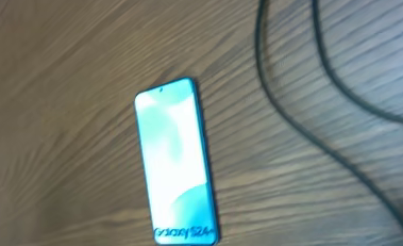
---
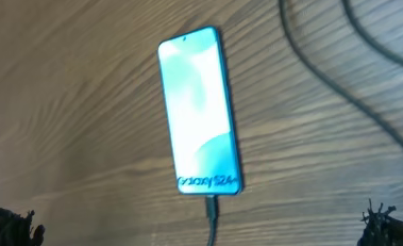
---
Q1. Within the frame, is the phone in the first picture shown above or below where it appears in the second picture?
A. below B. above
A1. A

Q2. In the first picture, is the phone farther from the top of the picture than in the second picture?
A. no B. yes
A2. B

